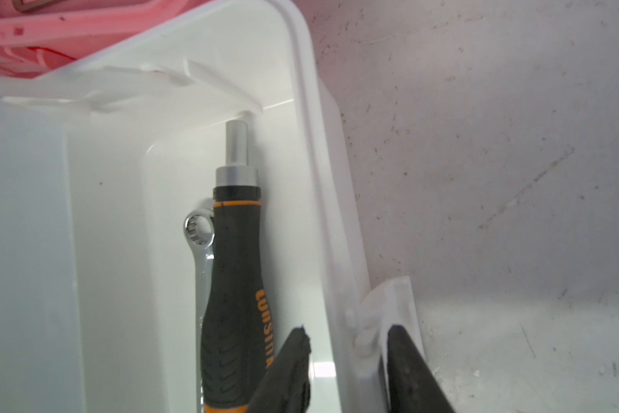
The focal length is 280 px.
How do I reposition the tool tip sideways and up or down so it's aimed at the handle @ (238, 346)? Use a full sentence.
The horizontal and vertical correction to target the handle @ (238, 346) is 5.3 cm left and 4.0 cm down.
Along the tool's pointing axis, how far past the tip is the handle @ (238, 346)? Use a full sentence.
The approach depth from the fingertips to the handle @ (238, 346) is about 2.6 cm.
